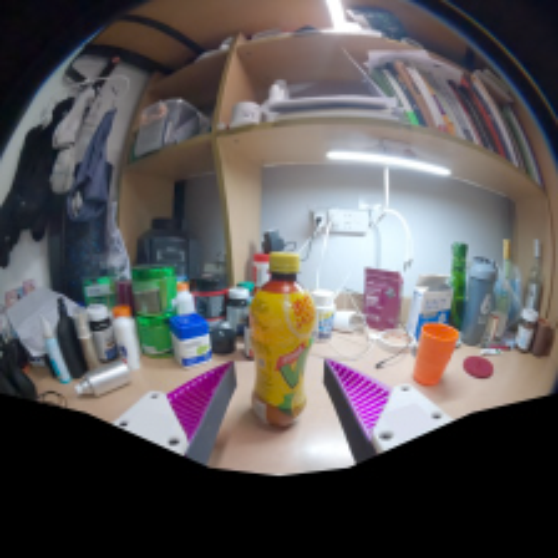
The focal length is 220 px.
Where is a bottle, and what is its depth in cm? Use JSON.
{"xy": [282, 342], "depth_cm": 19.0}
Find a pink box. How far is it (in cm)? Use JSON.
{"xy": [382, 297], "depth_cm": 51.2}
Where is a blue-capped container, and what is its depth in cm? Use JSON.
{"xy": [193, 337], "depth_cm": 33.6}
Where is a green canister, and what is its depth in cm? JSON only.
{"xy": [155, 305], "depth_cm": 35.0}
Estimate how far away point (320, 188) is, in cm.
69.7
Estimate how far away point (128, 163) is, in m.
0.491
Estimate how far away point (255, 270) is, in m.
0.584
